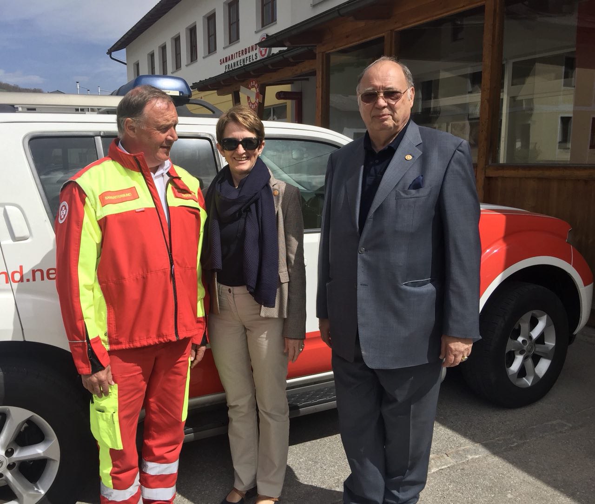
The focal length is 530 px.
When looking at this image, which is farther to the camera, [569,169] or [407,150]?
[569,169]

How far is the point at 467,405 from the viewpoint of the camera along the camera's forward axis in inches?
139

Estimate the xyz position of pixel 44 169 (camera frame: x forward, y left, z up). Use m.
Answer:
(2.29, 1.10, 0.36)

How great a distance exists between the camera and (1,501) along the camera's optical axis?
2.23m

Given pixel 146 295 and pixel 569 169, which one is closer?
pixel 146 295

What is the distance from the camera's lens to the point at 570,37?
21.1ft

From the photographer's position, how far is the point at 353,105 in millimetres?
9703

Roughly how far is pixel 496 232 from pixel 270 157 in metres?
1.49

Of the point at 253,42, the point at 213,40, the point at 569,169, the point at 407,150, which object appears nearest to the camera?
the point at 407,150

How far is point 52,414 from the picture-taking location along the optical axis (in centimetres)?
219

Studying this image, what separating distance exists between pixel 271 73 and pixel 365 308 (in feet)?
35.4

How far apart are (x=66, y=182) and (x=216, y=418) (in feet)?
4.50

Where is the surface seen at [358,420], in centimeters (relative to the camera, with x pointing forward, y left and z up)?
(221, -25, -71)

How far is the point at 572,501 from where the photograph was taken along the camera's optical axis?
2516 mm

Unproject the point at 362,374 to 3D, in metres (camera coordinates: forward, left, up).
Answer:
(2.16, -0.27, -0.50)

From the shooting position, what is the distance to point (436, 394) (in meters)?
2.17

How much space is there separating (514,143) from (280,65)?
6.00 meters

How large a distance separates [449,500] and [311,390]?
2.83 feet

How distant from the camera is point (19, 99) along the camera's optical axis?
2777 millimetres

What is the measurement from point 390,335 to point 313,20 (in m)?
7.17

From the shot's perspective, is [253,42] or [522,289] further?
[253,42]

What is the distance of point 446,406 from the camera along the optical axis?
3.54 m

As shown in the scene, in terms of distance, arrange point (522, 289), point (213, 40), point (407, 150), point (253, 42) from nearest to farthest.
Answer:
point (407, 150) → point (522, 289) → point (253, 42) → point (213, 40)
